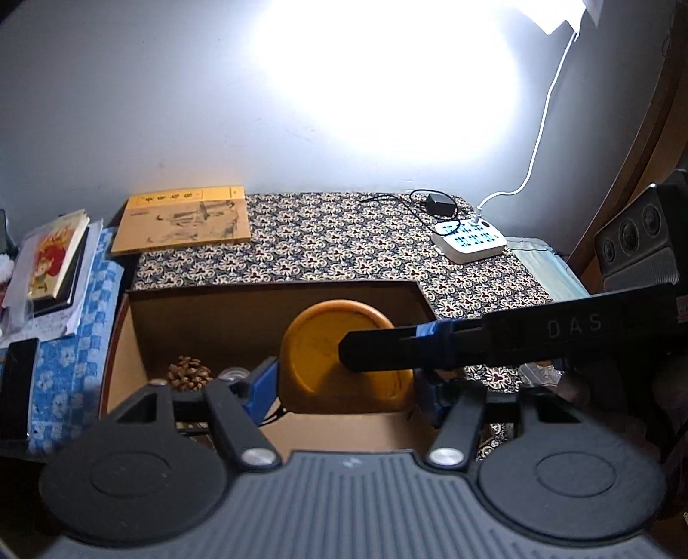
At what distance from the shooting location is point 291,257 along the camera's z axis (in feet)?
1.62

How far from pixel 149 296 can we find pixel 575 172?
1.28 m

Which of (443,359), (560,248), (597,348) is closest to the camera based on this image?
(597,348)

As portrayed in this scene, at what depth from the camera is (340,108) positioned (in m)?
0.55

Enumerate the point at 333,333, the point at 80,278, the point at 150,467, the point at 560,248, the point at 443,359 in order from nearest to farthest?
the point at 150,467 < the point at 443,359 < the point at 333,333 < the point at 80,278 < the point at 560,248

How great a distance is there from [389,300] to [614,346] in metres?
0.28

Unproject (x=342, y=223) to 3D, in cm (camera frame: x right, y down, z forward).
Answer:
(-2.2, -11.7, 59.5)

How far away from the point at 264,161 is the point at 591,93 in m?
1.03

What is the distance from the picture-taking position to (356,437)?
1.013 ft

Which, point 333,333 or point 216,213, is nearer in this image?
point 333,333

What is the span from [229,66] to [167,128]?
15.8 centimetres

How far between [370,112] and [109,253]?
0.56 meters

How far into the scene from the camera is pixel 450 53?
20.45 inches

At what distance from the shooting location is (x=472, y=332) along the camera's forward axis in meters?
0.10

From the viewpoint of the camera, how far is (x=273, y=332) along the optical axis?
34.1 centimetres

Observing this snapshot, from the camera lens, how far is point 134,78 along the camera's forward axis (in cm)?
35.8

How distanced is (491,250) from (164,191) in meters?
0.67

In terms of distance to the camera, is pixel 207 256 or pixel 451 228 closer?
pixel 207 256

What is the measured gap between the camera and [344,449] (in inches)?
11.70

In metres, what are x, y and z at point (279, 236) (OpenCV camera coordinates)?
(-0.126, -0.082, 0.525)

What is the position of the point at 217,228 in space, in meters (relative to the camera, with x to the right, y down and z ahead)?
(-0.227, -0.095, 0.490)

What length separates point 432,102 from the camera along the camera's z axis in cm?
59.9

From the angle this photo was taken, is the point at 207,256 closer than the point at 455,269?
Yes
